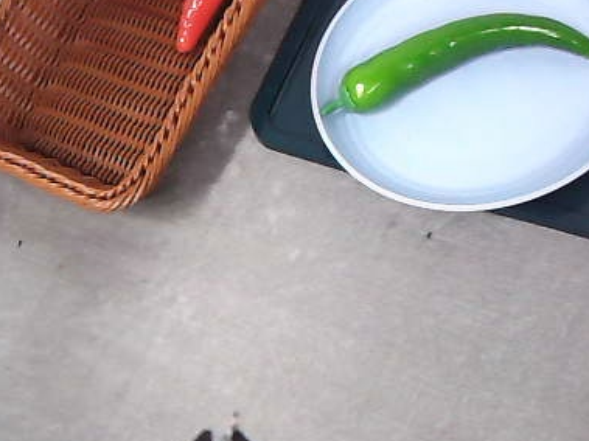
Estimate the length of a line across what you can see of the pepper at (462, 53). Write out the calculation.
Physical span ≈ 14.3 cm
Edges: (342, 82), (573, 28)
Apparent span = √((573 − 342)² + (82 − 28)²) = 237 px
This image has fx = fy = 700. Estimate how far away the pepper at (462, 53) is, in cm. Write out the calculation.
Distance = focal length × physical span / apparent span = 700 × 14.3 / 237 = 42.2 cm
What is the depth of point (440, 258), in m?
0.44
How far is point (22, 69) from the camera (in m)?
0.55
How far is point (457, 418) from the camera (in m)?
0.41
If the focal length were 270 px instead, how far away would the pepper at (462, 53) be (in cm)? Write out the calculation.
Distance = focal length × physical span / apparent span = 270 × 14.3 / 237 = 16.3 cm
